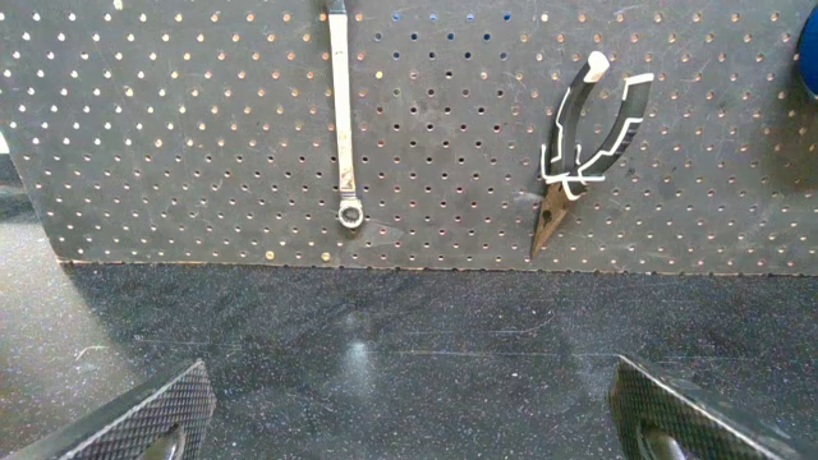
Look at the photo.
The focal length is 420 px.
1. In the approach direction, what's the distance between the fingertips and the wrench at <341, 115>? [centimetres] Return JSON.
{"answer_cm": 24.6}
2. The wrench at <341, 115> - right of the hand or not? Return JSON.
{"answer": false}
